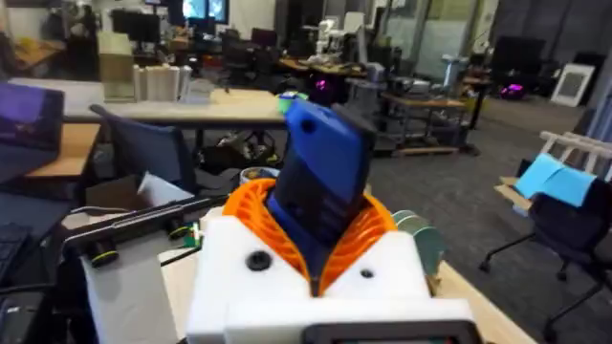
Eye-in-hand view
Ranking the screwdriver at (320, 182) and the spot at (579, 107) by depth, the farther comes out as the spot at (579, 107).
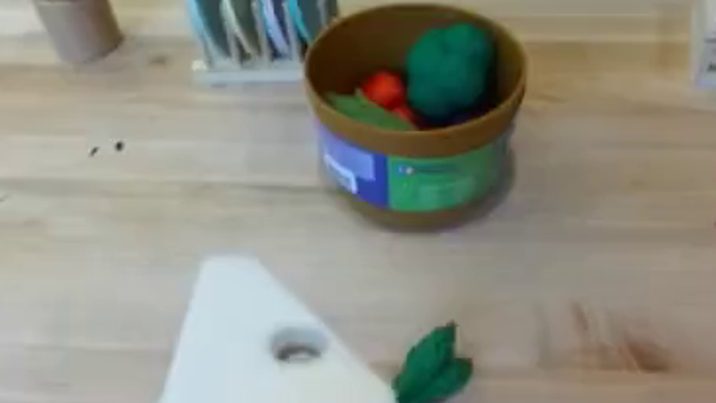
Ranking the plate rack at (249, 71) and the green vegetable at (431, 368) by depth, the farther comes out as the plate rack.
